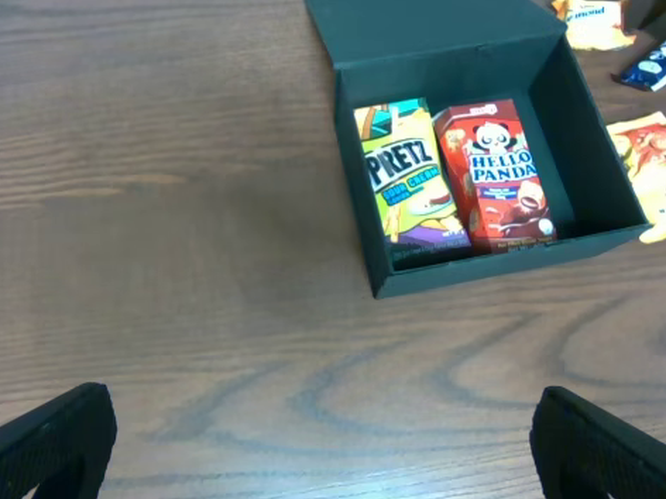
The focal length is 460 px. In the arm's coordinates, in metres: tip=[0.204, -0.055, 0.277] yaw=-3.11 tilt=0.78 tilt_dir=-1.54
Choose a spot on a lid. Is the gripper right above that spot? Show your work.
Lid: at (377, 27)
Going straight down, the gripper lands at: (319, 404)
Offset right in the image ≈ 0.051 m
Offset up in the image ≈ 0.319 m
Image right, in the arm's axes = (cos(yaw), sin(yaw)) = (cos(-3.11), sin(-3.11)) = (-1.000, -0.032)
Image up, in the arm's axes = (-sin(yaw), cos(yaw)) = (0.032, -1.000)
Move = offset right × image right + offset up × image up = 0.051 × (-1.000, -0.032) + 0.319 × (0.032, -1.000) = (-0.041, -0.321) m
Target = tip + move = (0.204, -0.055) + (-0.041, -0.321) = (0.163, -0.376) m
Distance to move = √((-0.041)² + (-0.321)²) = 0.324 m
Lined up (within 0.02 m)? 0.324 ≥ 0.02, so no
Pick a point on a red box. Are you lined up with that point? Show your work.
Red box: at (500, 196)
Going straight down, the gripper lands at: (319, 404)
Offset right in the image ≈ 0.145 m
Offset up in the image ≈ 0.159 m
Image right, in the arm's axes = (cos(yaw), sin(yaw)) = (cos(-3.11), sin(-3.11)) = (-1.000, -0.032)
Image up, in the arm's axes = (-sin(yaw), cos(yaw)) = (0.032, -1.000)
Move = offset right × image right + offset up × image up = 0.145 × (-1.000, -0.032) + 0.159 × (0.032, -1.000) = (-0.140, -0.164) m
Target = tip + move = (0.204, -0.055) + (-0.140, -0.164) = (0.064, -0.219) m
Distance to move = √((-0.140)² + (-0.164)²) = 0.216 m
Lined up (within 0.02 m)? 0.216 ≥ 0.02, so no
